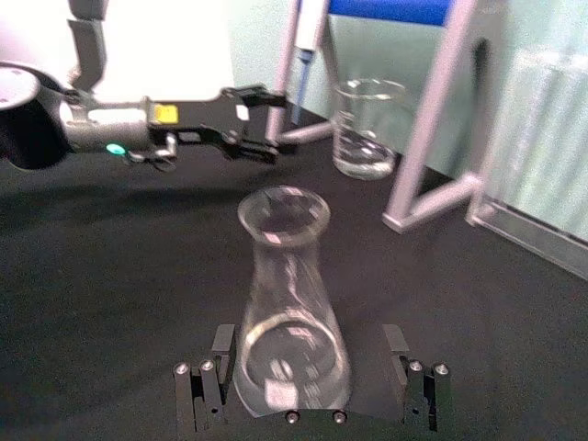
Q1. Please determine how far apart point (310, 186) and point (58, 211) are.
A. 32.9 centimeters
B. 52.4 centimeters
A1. A. 32.9 centimeters

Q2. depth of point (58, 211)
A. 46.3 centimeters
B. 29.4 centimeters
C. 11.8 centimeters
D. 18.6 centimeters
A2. A. 46.3 centimeters

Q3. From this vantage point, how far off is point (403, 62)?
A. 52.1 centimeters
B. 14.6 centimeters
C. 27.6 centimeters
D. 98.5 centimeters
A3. A. 52.1 centimeters

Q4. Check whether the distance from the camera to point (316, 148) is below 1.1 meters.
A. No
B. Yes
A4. B. Yes

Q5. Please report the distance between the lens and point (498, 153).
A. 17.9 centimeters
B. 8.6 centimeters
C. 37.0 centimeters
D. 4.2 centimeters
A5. C. 37.0 centimeters

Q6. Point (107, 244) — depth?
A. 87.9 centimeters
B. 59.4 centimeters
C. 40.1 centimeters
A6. C. 40.1 centimeters

